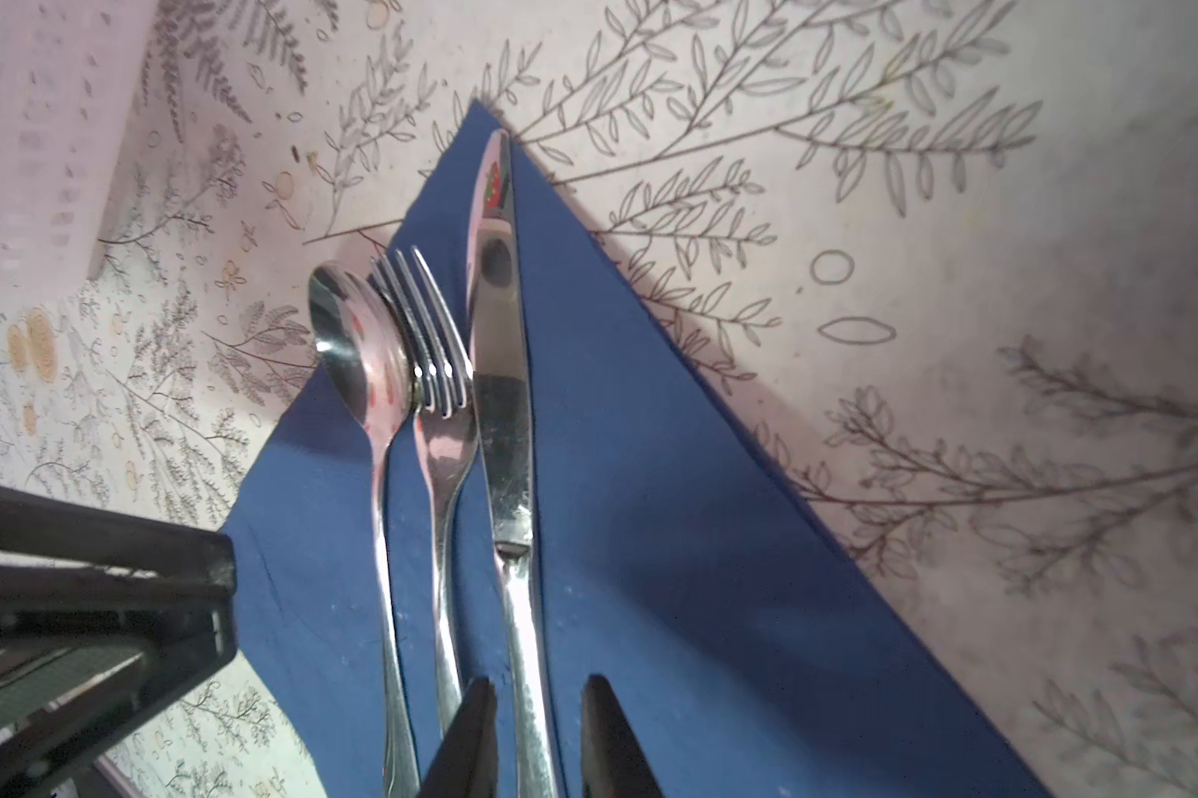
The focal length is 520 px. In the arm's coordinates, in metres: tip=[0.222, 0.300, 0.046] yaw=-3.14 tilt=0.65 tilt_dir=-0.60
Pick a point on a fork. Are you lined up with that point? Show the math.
Fork: pixel (447, 437)
Going straight down, the gripper lands at: (605, 631)
Gap right in the image ≈ -0.045 m
Gap up in the image ≈ 0.039 m
Image right, in the arm's axes = (cos(yaw), sin(yaw)) = (cos(-3.14), sin(-3.14)) = (-1.000, -0.002)
Image up, in the arm's axes = (-sin(yaw), cos(yaw)) = (0.002, -1.000)
Move = gap right * image right + gap up * image up = -0.045 * (-1.000, -0.002) + 0.039 * (0.002, -1.000) = (0.045, -0.039) m
New position = tip + move = (0.222, 0.300) + (0.045, -0.039) = (0.267, 0.261) m
Distance to move = sqrt(0.045^2 + (-0.039)^2) = 0.060 m
Lined up (within 0.02 m)? 0.060 >= 0.02, so no
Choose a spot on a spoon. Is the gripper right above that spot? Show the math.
Spoon: pixel (360, 341)
Going straight down, the gripper lands at: (605, 631)
Gap right in the image ≈ -0.062 m
Gap up in the image ≈ 0.063 m
Image right, in the arm's axes = (cos(yaw), sin(yaw)) = (cos(-3.14), sin(-3.14)) = (-1.000, -0.002)
Image up, in the arm's axes = (-sin(yaw), cos(yaw)) = (0.002, -1.000)
Move = gap right * image right + gap up * image up = -0.062 * (-1.000, -0.002) + 0.063 * (0.002, -1.000) = (0.062, -0.063) m
New position = tip + move = (0.222, 0.300) + (0.062, -0.063) = (0.284, 0.237) m
Distance to move = sqrt(0.062^2 + (-0.063)^2) = 0.088 m
Lined up (within 0.02 m)? 0.088 >= 0.02, so no
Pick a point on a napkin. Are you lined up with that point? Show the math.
Napkin: pixel (835, 769)
Going straight down, the gripper lands at: (605, 631)
Gap right in the image ≈ 0.047 m
Gap up in the image ≈ -0.014 m
Image right, in the arm's axes = (cos(yaw), sin(yaw)) = (cos(-3.14), sin(-3.14)) = (-1.000, -0.002)
Image up, in the arm's axes = (-sin(yaw), cos(yaw)) = (0.002, -1.000)
Move = gap right * image right + gap up * image up = 0.047 * (-1.000, -0.002) + (-0.014) * (0.002, -1.000) = (-0.047, 0.014) m
New position = tip + move = (0.222, 0.300) + (-0.047, 0.014) = (0.175, 0.314) m
Distance to move = sqrt((-0.047)^2 + 0.014^2) = 0.049 m
Lined up (within 0.02 m)? 0.049 >= 0.02, so no
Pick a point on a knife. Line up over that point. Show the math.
Knife: pixel (498, 332)
Going straight down, the gripper lands at: (605, 631)
Gap right in the image ≈ -0.027 m
Gap up in the image ≈ 0.065 m
Image right, in the arm's axes = (cos(yaw), sin(yaw)) = (cos(-3.14), sin(-3.14)) = (-1.000, -0.002)
Image up, in the arm's axes = (-sin(yaw), cos(yaw)) = (0.002, -1.000)
Move = gap right * image right + gap up * image up = -0.027 * (-1.000, -0.002) + 0.065 * (0.002, -1.000) = (0.027, -0.065) m
New position = tip + move = (0.222, 0.300) + (0.027, -0.065) = (0.249, 0.235) m
Distance to move = sqrt(0.027^2 + (-0.065)^2) = 0.070 m
Lined up before moving (within 0.02 m)? 0.070 >= 0.02, so no
